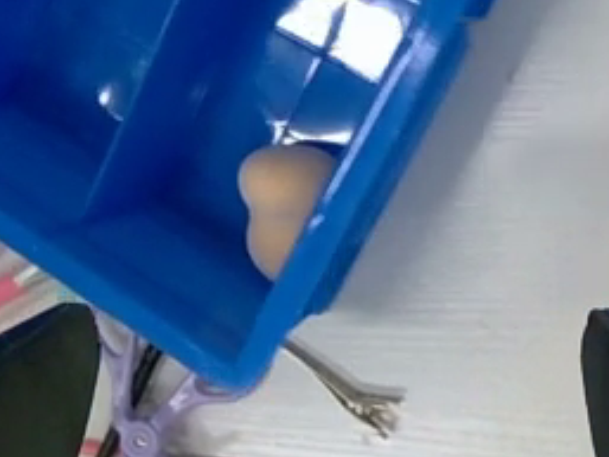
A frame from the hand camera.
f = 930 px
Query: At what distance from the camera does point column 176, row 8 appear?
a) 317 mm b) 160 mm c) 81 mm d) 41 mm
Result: a
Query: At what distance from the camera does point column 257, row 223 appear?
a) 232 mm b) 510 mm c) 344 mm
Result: c
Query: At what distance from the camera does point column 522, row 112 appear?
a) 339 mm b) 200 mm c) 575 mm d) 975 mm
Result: a
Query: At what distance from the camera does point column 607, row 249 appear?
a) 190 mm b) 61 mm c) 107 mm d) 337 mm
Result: d
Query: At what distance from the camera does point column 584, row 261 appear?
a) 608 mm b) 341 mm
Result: b
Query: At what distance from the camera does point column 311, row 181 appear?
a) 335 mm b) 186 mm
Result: a
